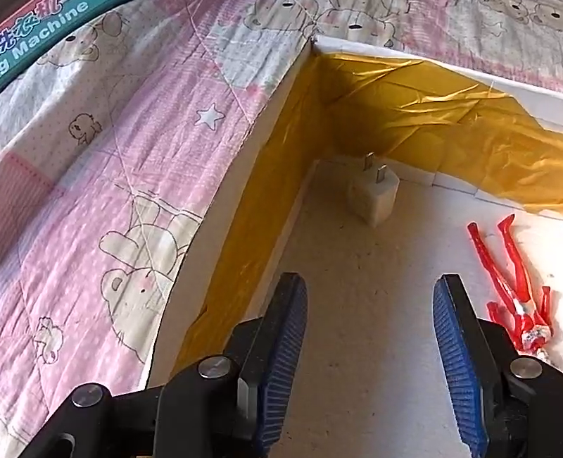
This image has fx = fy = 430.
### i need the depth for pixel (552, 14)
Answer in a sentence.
It's 409 millimeters away.

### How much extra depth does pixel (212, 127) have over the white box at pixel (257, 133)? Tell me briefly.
by 149 millimeters

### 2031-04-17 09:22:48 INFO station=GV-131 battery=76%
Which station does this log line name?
GV-131

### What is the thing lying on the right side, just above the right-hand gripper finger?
It is a small red and white figure with long, thin limbs.

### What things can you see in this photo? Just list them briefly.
Gripper fingers, an open box, a small pale block with metal prongs, a red and white figure, a patterned quilt

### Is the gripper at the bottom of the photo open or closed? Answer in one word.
Open

